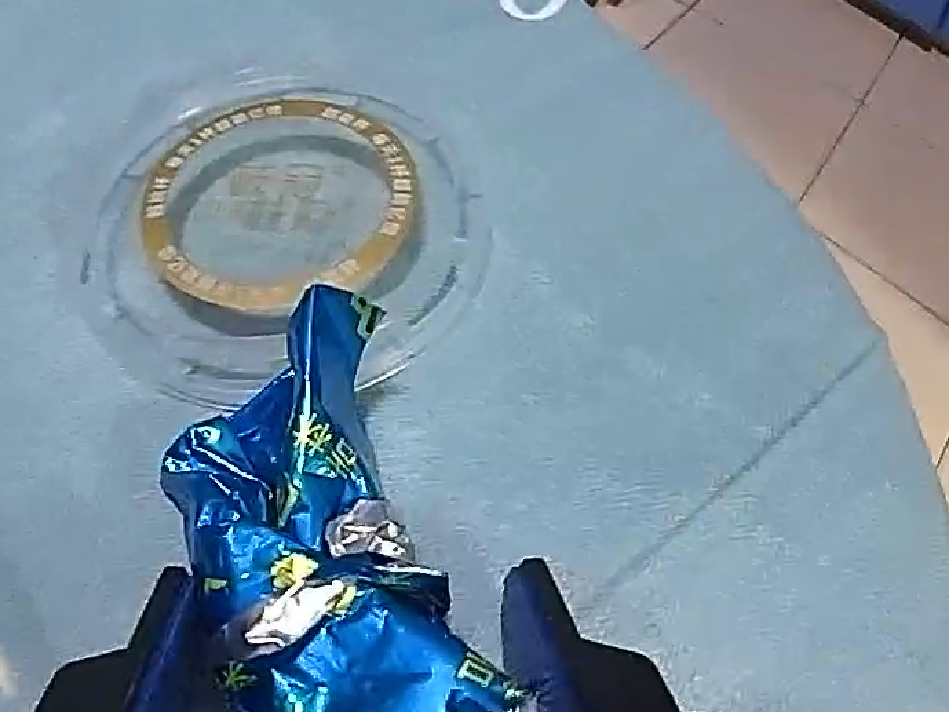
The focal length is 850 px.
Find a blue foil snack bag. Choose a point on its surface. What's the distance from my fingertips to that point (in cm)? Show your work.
Where the fingertips would meet: at (360, 601), depth ≈ 12.9 cm
Blue foil snack bag: at (357, 697), depth ≈ 10.0 cm
Ahead = object depth - fingertip depth = 10.0 - 12.9 = -2.9 cm
Right of the fingertips ≈ -0.1 cm
Down from the fingertips ≈ 0.5 cm
Distance = sqrt(ahead^2 + right^2 + down^2) = sqrt((-2.9)^2 + (-0.1)^2 + 0.5^2) = 2.9 cm
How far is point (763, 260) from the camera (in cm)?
16.1
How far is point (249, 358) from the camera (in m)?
0.158
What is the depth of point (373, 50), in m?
0.206
